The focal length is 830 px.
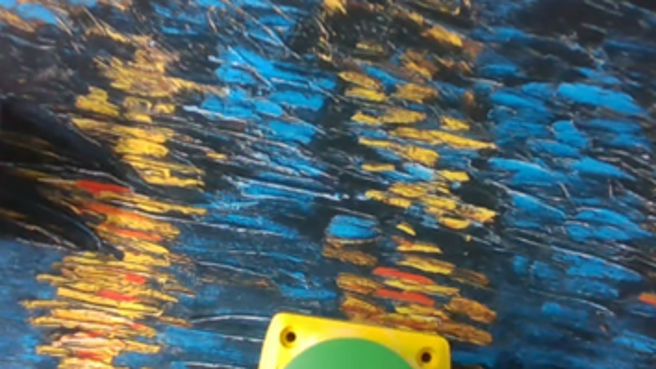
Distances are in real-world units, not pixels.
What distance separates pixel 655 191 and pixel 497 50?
0.100 meters

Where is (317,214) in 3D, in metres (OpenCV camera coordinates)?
(-0.005, 0.014, 0.392)

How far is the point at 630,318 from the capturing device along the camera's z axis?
38.4 cm

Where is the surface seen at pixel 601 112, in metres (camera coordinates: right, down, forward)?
(0.130, -0.034, 0.399)

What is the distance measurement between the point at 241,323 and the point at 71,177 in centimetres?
10.6

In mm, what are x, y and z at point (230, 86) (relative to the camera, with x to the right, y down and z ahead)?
(-47, -47, 403)

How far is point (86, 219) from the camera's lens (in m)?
0.393

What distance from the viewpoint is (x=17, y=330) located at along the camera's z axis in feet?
1.262

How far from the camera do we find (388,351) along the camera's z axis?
0.301m

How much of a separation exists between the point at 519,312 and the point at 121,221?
19.0cm

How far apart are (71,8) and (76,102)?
4.7 cm

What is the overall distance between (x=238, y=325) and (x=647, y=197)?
201 mm

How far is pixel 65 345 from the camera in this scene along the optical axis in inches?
15.11

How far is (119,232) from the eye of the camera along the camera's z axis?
392 mm

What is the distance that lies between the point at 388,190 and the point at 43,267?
164 mm

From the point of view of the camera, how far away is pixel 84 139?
15.70 inches

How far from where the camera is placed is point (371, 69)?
1.323ft

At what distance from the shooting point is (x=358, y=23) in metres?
0.407
